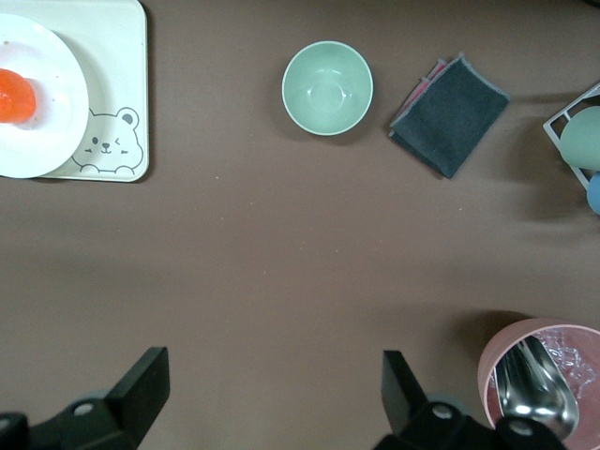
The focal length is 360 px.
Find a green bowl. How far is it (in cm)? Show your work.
Pixel: (328, 80)
Opposite edges: (327, 41), (327, 134)
Size in the image = 134 - 41 = 93 px
Actual size: about 12.0 cm
Distance = focal length * actual size / size in the image = 360 * 12.0 / 93 = 46.5 cm
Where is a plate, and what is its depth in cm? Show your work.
Pixel: (36, 145)
Opposite edges: (44, 27), (44, 173)
Size in the image = 173 - 27 = 146 px
Actual size: about 21.6 cm
Distance = focal length * actual size / size in the image = 360 * 21.6 / 146 = 53.3 cm
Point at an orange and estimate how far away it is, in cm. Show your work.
Pixel: (17, 97)
Opposite edges: (18, 74), (18, 122)
Size in the image = 122 - 74 = 48 px
Actual size: about 6.7 cm
Distance = focal length * actual size / size in the image = 360 * 6.7 / 48 = 50.2 cm
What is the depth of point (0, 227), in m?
0.582
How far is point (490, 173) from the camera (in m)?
0.535
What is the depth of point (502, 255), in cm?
55.2
